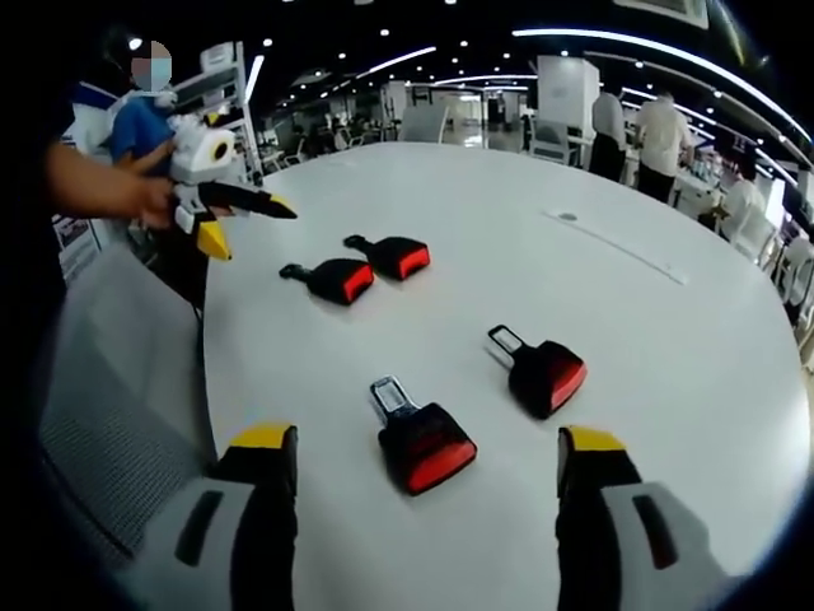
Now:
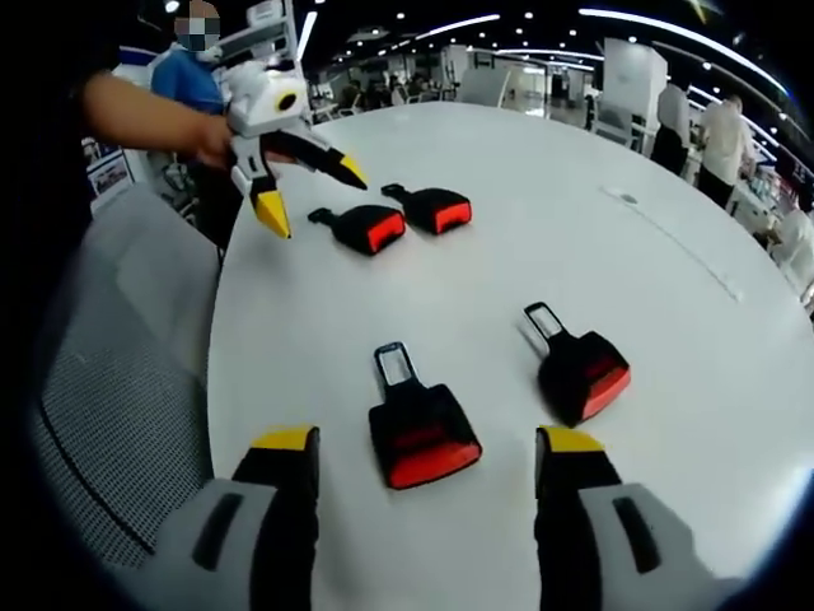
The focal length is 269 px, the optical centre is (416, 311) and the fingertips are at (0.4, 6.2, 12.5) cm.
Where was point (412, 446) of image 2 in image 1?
[420, 455]
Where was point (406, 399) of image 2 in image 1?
[405, 420]
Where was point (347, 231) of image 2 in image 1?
[322, 285]
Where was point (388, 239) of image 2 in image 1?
[361, 289]
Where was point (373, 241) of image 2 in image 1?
[348, 292]
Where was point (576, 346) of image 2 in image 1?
[536, 355]
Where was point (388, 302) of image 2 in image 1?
[371, 343]
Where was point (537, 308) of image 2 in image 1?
[498, 330]
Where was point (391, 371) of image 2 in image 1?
[387, 400]
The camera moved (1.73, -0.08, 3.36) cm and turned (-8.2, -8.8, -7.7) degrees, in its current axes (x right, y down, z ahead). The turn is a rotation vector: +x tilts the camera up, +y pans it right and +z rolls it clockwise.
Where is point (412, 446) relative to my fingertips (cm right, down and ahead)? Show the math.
In image 1: (420, 455)
Lens distortion: too large to triangulate
Depth: about 11.6 cm
Right of the camera: about -0.2 cm
Down from the camera: about 6.4 cm
From the fingertips = (right, down, depth) - fingertips = (-0.2, 6.4, 11.6) - (0.4, 6.2, 12.5) = (-0.6, 0.2, -0.9) cm
Between the fingers? yes
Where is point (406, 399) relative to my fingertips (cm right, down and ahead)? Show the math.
In image 1: (405, 420)
Lens distortion: small
Corrected for the turn = (405, 420) rotated by (8.2, 8.8, 7.7) degrees = (435, 378)
Shift in x = 435 - 406 = 29 px
Pixels from centre = 435 - 416 = 19 px
Depth = (focal length * move right - pixels from centre * move ahead) / shift = (269 * 1.73 - 19 * 3.36) / 29 = (465.37 - 63.84) / 29 = 401.53 / 29 = 13.8 cm
Right of the camera: about -0.5 cm
Down from the camera: about 4.7 cm
From the fingertips = (right, down, depth) - fingertips = (-0.5, 4.7, 13.8) - (0.4, 6.2, 12.5) = (-0.9, -1.5, 1.3) cm
Between the fingers? maybe
